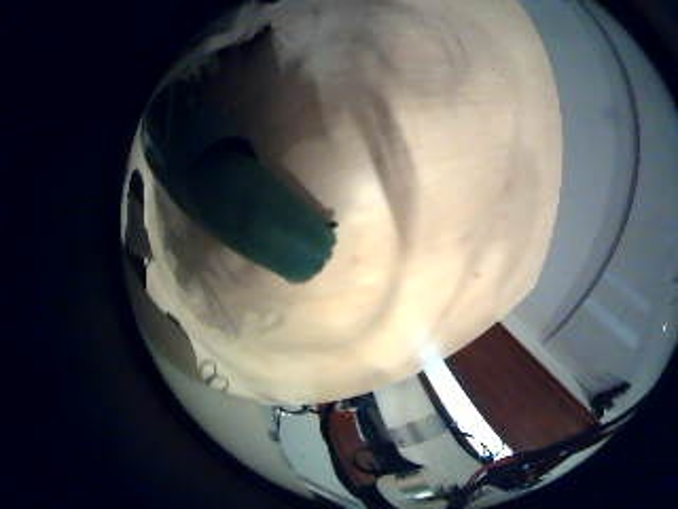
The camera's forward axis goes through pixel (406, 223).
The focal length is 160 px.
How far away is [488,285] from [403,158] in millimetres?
148

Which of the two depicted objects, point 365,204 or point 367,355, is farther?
point 367,355

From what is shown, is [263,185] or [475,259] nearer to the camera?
[263,185]

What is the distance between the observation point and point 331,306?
85 millimetres

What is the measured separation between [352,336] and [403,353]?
0.075m

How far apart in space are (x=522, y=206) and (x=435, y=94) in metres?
0.117

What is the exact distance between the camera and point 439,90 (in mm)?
62

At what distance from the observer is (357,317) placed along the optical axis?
95 millimetres

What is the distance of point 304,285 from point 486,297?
17.5 cm

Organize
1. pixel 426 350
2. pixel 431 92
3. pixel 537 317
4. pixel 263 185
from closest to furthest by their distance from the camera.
pixel 263 185, pixel 431 92, pixel 426 350, pixel 537 317

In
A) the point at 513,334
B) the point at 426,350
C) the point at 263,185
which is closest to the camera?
the point at 263,185

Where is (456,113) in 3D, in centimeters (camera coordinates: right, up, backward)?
(2.6, 5.8, -7.0)

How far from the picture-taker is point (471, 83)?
66mm

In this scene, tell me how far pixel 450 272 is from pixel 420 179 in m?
0.073

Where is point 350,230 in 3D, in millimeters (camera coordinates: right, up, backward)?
(-27, -3, -73)

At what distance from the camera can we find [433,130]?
0.070 m

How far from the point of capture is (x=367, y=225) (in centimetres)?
7.6

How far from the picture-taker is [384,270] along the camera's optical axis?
0.089 metres

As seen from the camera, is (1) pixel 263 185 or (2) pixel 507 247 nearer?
(1) pixel 263 185

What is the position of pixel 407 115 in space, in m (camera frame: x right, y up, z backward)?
(0.000, 0.049, -0.063)

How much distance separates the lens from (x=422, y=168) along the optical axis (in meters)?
0.075

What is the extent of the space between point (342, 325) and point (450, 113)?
0.476 feet

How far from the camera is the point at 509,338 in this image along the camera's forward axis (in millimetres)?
918
